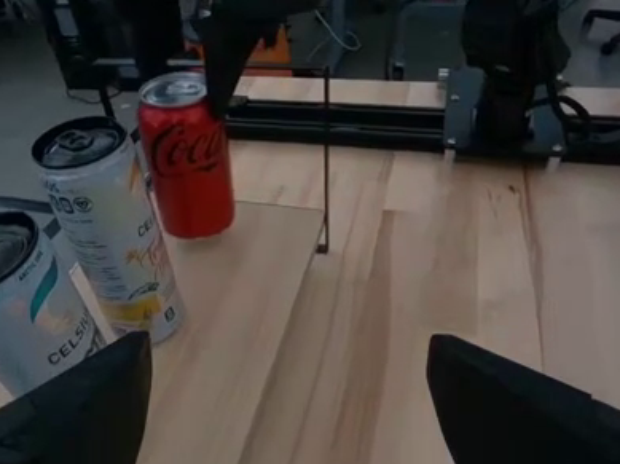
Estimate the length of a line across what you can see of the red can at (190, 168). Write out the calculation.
Actual span ≈ 12.4 cm
Edges: (167, 73), (207, 234)
Apparent span = √((207 - 167)² + (234 - 73)²) = 166 px
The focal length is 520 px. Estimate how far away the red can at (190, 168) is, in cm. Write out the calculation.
Depth = focal length × actual span / apparent span = 520 × 12.4 / 166 = 38.8 cm
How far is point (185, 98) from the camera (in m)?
0.353
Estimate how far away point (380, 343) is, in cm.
41.5
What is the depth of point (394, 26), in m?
3.039
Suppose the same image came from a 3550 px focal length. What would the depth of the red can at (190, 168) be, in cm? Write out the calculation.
Depth = focal length × actual span / apparent span = 3550 × 12.4 / 166 = 265.2 cm
